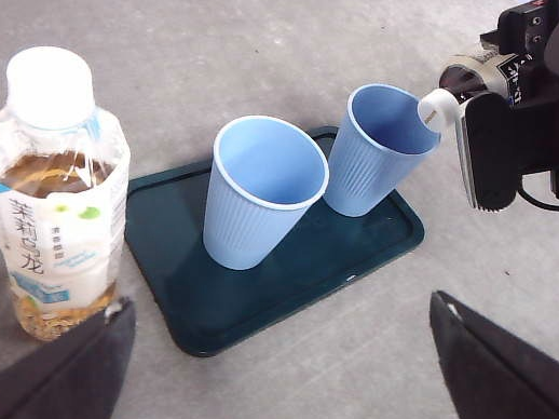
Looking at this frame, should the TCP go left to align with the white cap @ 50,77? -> Yep
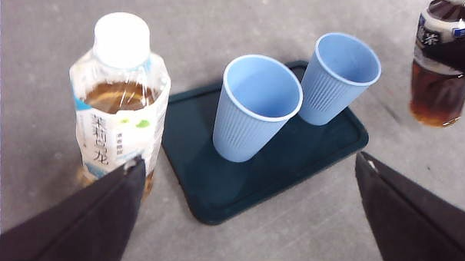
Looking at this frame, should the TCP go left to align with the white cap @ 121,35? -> Yep
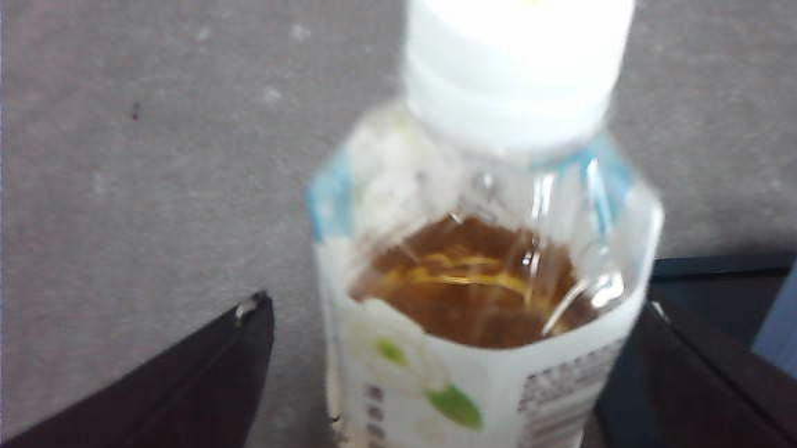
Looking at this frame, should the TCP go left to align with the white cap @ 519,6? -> Nope
